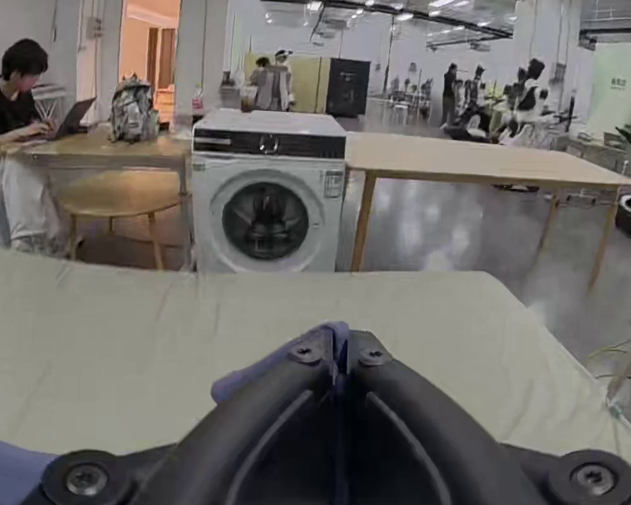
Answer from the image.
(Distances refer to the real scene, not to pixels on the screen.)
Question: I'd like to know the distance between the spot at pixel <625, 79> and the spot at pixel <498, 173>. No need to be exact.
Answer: Roughly 385 cm in a straight line.

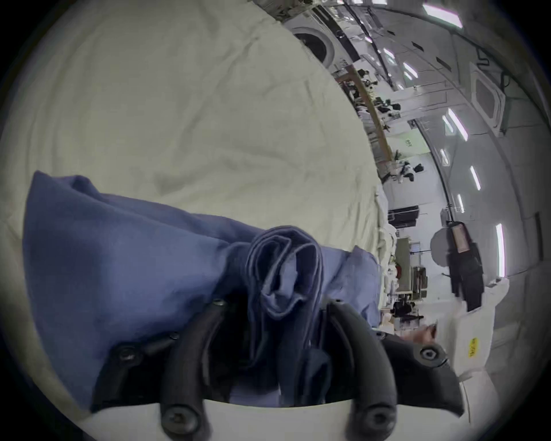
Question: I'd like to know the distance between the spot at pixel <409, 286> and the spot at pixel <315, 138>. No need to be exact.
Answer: Roughly 373 cm in a straight line.

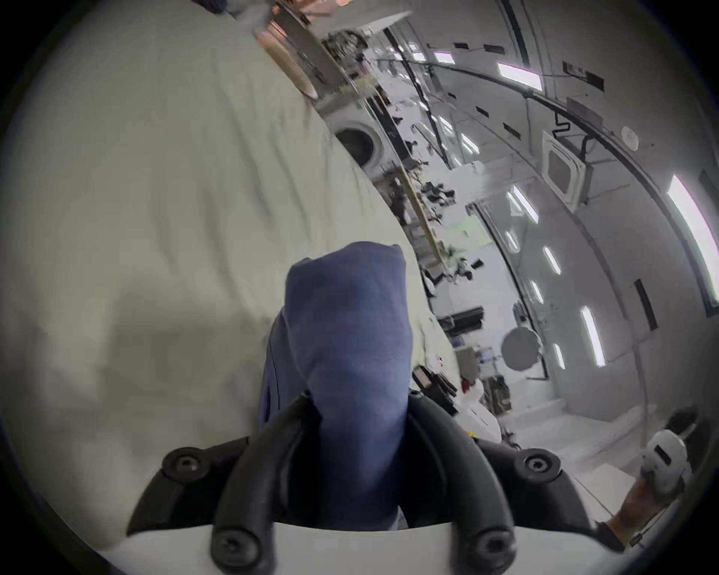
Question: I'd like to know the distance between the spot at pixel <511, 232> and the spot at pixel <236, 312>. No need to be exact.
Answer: Roughly 848 cm in a straight line.

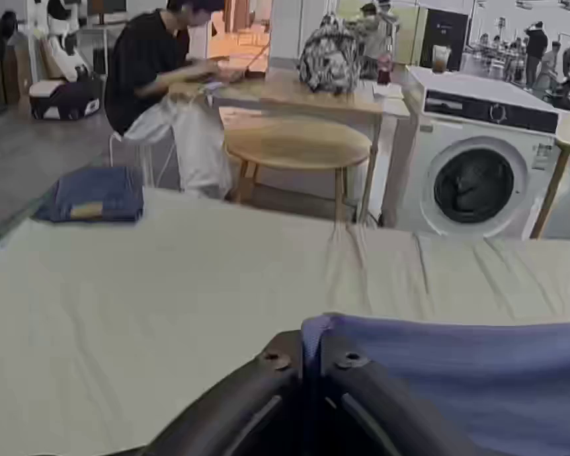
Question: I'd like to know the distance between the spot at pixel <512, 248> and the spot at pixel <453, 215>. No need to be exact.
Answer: Roughly 64 cm in a straight line.

